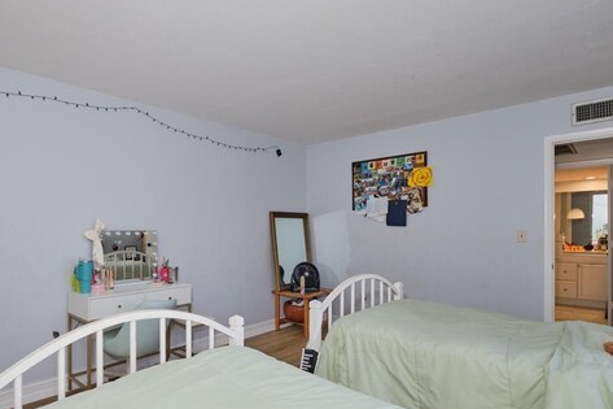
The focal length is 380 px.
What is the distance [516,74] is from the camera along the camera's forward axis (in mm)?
2867

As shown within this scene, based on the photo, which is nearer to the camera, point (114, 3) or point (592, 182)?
point (114, 3)

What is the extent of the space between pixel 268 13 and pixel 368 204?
2.75 metres

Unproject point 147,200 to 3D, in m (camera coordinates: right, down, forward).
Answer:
(-1.41, -0.03, 3.20)

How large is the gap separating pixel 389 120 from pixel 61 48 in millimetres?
2849

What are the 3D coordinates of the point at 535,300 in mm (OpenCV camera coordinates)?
(1912, 820, 3370)

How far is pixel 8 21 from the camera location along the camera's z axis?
1.89m

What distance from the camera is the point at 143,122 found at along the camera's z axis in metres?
3.22

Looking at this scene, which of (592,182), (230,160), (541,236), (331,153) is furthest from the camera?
(592,182)

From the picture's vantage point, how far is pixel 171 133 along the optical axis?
344 cm

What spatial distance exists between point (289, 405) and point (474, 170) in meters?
3.18

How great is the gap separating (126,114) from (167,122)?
398 mm

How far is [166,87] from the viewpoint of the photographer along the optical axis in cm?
286

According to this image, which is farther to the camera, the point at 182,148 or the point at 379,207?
the point at 379,207

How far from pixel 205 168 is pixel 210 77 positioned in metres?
1.21

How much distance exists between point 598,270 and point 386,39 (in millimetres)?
5314

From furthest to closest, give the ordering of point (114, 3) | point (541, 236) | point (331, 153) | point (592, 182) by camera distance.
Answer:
1. point (592, 182)
2. point (331, 153)
3. point (541, 236)
4. point (114, 3)

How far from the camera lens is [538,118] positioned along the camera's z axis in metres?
3.46

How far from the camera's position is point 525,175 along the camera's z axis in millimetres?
3481

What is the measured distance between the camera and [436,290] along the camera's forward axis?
390cm

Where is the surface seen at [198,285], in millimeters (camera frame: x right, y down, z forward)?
(-1060, 788, 3565)

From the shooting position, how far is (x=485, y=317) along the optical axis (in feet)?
8.25

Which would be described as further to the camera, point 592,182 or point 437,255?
point 592,182
